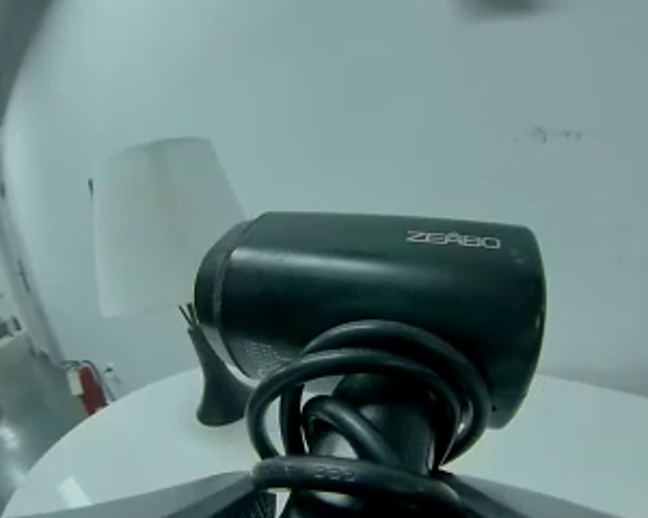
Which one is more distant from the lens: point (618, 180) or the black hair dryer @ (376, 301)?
point (618, 180)
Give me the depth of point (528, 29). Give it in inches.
11.8
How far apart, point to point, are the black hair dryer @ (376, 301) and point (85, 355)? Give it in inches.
93.0
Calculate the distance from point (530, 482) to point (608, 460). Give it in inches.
3.5
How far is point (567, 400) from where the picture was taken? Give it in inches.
12.0
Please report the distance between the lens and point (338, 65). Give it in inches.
17.6
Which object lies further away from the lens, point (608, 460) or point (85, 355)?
point (85, 355)
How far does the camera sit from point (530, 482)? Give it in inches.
8.8
